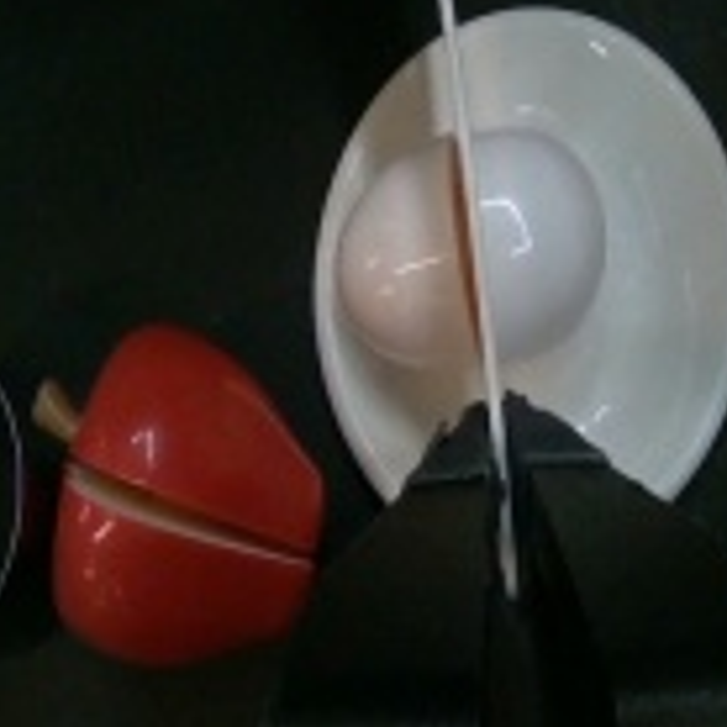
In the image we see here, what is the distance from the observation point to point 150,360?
18.3 centimetres

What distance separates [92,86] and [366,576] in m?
0.20

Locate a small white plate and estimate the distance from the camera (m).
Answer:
(676, 287), 0.187 m

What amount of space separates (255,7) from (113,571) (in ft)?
0.42

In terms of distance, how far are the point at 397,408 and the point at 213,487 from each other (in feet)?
0.15

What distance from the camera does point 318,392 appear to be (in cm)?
21.6

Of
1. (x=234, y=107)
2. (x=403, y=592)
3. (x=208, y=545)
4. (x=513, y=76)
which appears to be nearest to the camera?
(x=403, y=592)

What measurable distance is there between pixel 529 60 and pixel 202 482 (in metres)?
0.11

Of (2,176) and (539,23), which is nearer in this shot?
(539,23)

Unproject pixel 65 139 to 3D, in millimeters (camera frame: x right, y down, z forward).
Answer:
(-86, -49, 251)

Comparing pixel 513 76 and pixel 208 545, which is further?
pixel 513 76

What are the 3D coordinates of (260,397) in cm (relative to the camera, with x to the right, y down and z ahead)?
(-2.3, 0.6, 19.1)

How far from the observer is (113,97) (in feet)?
0.82

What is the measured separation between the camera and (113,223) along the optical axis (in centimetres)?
24.2

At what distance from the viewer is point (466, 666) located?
0.07 metres

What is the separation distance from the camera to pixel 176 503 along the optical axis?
17.5 centimetres

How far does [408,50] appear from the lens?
22.5 centimetres

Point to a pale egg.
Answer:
(539, 229)

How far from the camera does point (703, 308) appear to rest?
0.18 m
